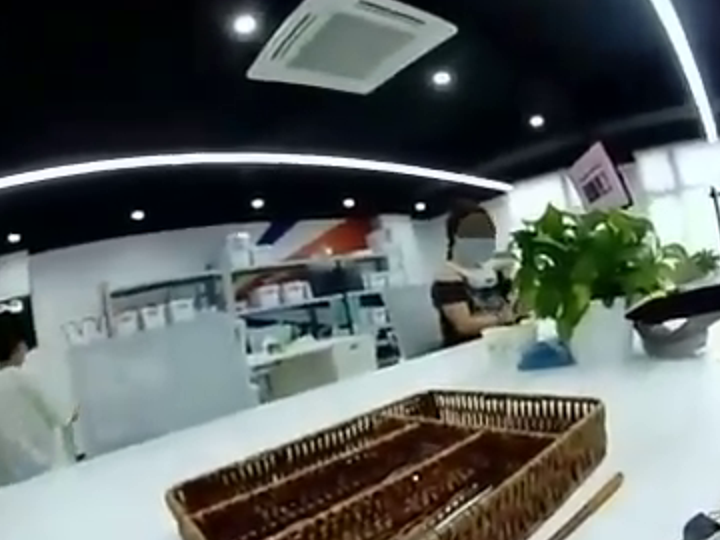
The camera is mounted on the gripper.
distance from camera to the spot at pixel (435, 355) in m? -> Approximately 1.26 metres.
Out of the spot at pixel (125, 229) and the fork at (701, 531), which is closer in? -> The fork at (701, 531).
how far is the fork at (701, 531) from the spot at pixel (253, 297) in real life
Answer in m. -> Approximately 4.56 metres.
